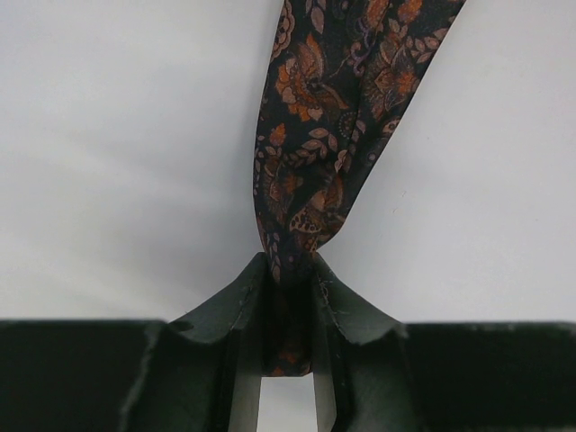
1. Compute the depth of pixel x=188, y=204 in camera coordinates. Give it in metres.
0.157 metres
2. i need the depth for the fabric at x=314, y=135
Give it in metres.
0.117 metres
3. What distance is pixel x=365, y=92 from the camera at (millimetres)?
112 millimetres
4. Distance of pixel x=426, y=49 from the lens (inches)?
4.1 inches
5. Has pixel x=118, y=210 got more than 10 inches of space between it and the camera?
No
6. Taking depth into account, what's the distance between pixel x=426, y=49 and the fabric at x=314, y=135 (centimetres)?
4.2 centimetres
